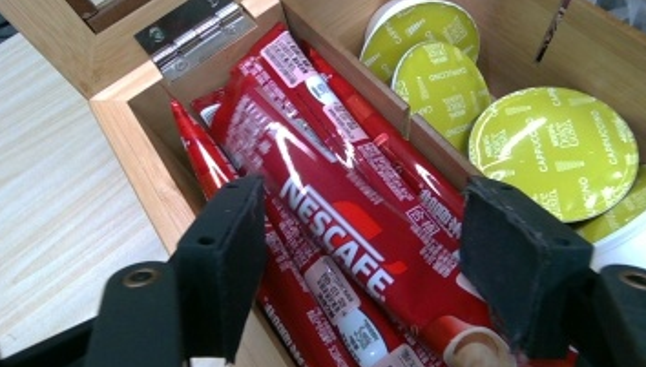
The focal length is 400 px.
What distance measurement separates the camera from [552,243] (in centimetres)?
6.3

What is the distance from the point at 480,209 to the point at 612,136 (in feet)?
0.283

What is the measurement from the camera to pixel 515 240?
2.73 inches

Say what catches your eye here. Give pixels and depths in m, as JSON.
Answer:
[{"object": "red nescafe sticks", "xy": [338, 214], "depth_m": 0.101}]

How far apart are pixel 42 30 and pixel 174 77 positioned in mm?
41

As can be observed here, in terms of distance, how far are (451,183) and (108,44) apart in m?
0.125

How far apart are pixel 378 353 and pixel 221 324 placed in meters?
0.042

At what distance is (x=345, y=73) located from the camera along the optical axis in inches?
5.40

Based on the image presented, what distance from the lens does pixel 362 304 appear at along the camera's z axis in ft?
0.326

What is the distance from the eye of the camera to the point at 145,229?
7.98 inches

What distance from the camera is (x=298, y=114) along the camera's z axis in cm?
13.2

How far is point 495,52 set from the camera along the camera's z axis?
0.548 feet

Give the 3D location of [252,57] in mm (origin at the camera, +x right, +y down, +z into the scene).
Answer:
(-26, -47, 148)

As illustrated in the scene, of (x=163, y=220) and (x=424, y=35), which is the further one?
(x=424, y=35)

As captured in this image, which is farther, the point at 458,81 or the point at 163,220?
the point at 458,81

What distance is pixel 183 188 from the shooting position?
12.6 centimetres

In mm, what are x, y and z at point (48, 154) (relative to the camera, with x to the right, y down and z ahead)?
(-161, -17, 235)

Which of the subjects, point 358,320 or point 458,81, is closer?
point 358,320
